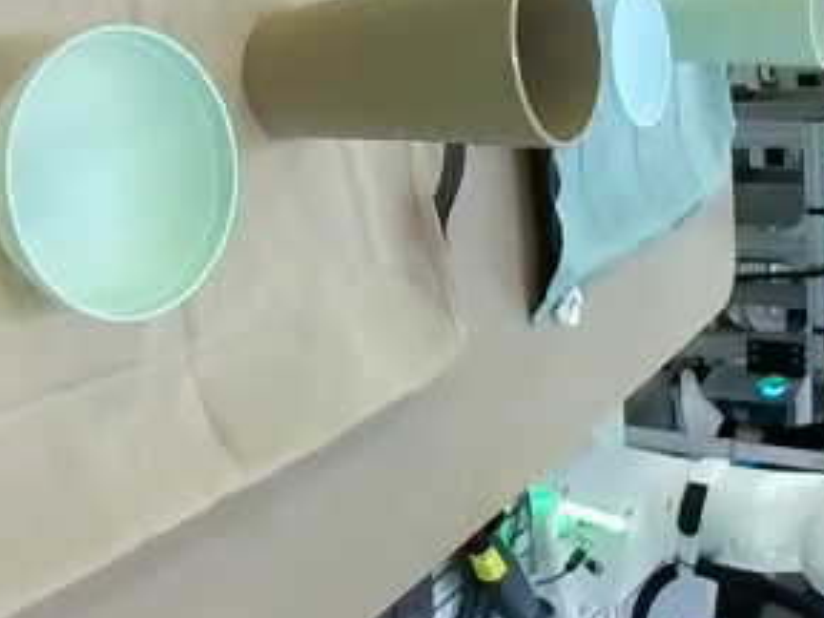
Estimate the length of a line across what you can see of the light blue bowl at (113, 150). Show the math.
Actual size: about 12.4 cm
Edges: (111, 27), (111, 319)
Size in the image = 319 - 27 = 292 px
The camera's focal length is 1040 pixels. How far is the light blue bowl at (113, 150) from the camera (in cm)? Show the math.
Depth = focal length * actual size / size in the image = 1040 * 12.4 / 292 = 44.2 cm
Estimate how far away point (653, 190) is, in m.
0.939
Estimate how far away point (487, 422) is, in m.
0.850
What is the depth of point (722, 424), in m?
2.794
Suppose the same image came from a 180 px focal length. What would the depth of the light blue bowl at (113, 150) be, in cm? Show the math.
Depth = focal length * actual size / size in the image = 180 * 12.4 / 292 = 7.6 cm
